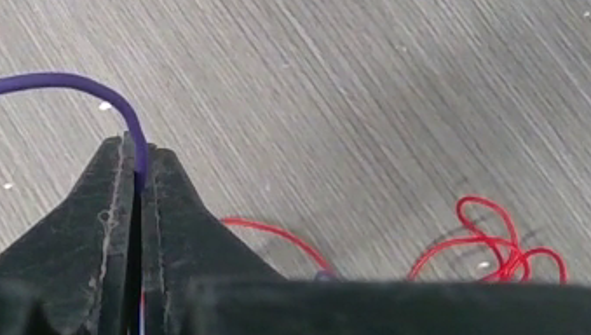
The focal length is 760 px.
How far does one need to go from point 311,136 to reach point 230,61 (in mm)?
48

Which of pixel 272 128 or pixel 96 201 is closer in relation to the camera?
pixel 96 201

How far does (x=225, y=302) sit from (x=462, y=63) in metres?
0.30

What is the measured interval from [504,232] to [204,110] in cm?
13.2

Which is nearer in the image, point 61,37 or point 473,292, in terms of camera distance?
point 473,292

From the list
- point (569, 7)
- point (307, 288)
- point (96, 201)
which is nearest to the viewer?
point (307, 288)

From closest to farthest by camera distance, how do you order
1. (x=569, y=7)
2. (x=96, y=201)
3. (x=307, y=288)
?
(x=307, y=288)
(x=96, y=201)
(x=569, y=7)

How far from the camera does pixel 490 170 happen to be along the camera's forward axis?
328 mm

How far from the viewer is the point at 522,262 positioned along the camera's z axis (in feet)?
1.08

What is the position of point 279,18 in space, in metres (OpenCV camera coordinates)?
(-0.007, -0.065, 0.329)

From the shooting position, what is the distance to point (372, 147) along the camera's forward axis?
33.0cm

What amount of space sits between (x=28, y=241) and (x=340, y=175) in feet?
0.81

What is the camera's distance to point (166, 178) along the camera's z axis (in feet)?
0.39

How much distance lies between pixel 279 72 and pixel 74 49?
0.10 m

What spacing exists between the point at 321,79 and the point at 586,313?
0.968 feet

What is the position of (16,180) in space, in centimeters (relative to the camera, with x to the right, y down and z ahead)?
(-13.2, 0.7, 34.4)

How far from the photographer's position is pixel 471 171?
1.076 ft

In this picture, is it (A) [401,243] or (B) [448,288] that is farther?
(A) [401,243]

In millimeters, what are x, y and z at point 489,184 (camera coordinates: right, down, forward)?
(76, 5, 328)

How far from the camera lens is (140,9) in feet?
1.09

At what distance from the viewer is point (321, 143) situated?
1.088 ft

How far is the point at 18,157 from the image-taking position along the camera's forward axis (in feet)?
1.13

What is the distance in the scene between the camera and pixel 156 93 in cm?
33.6
